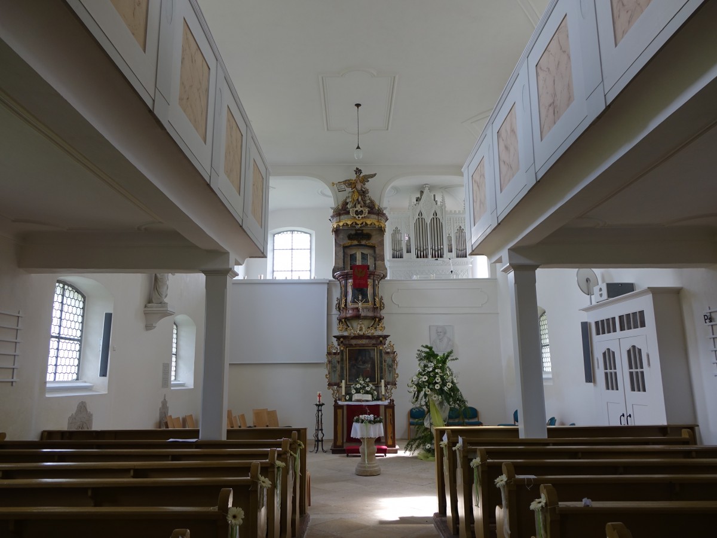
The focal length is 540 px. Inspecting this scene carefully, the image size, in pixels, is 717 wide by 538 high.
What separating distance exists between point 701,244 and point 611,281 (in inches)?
102

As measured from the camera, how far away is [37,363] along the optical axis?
255 inches

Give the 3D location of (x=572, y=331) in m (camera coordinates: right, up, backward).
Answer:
(4.01, -1.17, -10.23)

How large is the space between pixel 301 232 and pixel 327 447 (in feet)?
22.9

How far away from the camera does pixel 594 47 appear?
3482 millimetres

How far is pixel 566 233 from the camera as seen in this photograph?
6.12 m

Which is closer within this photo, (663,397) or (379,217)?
(663,397)

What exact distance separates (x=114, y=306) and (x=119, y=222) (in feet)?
9.17

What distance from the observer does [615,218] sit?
18.4 ft

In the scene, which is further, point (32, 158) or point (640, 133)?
point (32, 158)

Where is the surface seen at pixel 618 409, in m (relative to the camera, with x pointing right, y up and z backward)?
(3.89, -2.10, -8.14)

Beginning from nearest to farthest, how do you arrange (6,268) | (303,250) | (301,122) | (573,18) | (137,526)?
1. (137,526)
2. (573,18)
3. (6,268)
4. (301,122)
5. (303,250)

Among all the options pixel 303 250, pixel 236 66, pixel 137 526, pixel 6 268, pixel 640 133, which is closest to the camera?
pixel 137 526

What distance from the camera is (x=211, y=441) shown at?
217 inches

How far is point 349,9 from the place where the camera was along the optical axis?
8.46m

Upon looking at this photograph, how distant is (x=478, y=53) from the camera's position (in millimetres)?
9594

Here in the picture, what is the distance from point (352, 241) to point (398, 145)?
2.56m

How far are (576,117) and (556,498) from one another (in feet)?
8.13

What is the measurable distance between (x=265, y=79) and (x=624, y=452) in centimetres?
868

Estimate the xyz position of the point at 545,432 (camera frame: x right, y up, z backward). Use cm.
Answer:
(204, -178, -592)

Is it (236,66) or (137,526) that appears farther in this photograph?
(236,66)

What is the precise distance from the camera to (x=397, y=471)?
30.1 ft

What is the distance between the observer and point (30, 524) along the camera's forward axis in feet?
9.11
